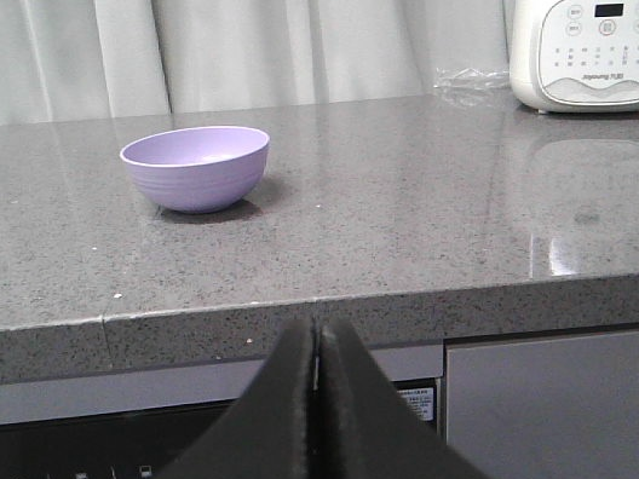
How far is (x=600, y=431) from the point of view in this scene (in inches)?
18.63

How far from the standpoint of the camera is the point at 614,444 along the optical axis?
480 mm

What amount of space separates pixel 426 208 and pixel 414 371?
0.148 meters

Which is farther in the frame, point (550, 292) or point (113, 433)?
point (113, 433)

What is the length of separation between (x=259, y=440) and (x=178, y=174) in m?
0.434

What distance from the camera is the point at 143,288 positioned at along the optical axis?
0.422 m

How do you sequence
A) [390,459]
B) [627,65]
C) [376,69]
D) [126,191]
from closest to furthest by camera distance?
1. [390,459]
2. [126,191]
3. [627,65]
4. [376,69]

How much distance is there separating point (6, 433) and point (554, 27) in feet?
2.295

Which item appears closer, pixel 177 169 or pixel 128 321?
pixel 128 321

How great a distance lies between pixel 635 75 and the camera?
71.5cm

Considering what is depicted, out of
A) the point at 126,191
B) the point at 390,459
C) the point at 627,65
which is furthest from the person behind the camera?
the point at 627,65

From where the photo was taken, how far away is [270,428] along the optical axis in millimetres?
79

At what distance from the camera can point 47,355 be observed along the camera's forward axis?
39.6 centimetres

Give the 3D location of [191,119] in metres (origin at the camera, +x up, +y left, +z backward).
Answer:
(0.186, 0.197, -0.921)

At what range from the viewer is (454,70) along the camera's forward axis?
99.3 cm

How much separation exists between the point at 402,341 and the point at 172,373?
0.526 ft

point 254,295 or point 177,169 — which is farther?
point 177,169

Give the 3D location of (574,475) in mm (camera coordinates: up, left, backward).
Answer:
(-188, -202, -491)

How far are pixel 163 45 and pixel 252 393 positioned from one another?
944 millimetres

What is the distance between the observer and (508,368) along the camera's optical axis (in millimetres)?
443

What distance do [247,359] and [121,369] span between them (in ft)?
0.275

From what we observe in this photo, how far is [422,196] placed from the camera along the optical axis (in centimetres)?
55.1

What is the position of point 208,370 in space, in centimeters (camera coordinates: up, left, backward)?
(-9.1, 7.7, -42.4)
